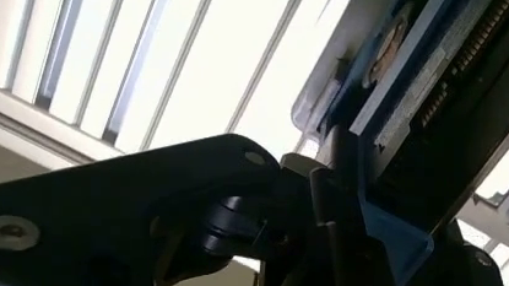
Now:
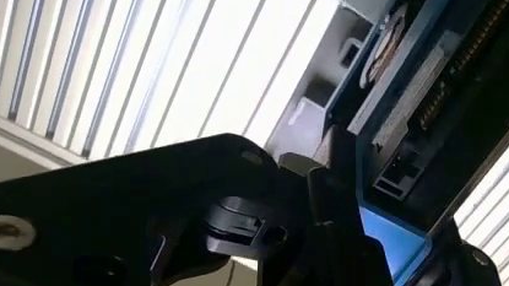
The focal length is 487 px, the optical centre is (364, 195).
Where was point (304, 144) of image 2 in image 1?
hidden
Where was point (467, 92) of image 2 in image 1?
moved
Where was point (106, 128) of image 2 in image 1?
[9, 5]
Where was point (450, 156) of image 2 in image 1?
moved
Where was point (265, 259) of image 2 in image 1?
on the gripper
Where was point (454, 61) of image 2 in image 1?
moved
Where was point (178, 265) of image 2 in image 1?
on the gripper
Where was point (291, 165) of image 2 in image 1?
on the gripper
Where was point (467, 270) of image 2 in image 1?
on the gripper
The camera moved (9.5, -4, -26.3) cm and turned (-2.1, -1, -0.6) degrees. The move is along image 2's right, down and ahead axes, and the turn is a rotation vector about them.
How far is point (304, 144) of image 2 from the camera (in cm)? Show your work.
In image 1: hidden, so can't triangulate
Depth by eye ≈ 50.9 cm
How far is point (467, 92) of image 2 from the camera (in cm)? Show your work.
In image 1: it moved, so can't triangulate
Depth by eye ≈ 12.1 cm
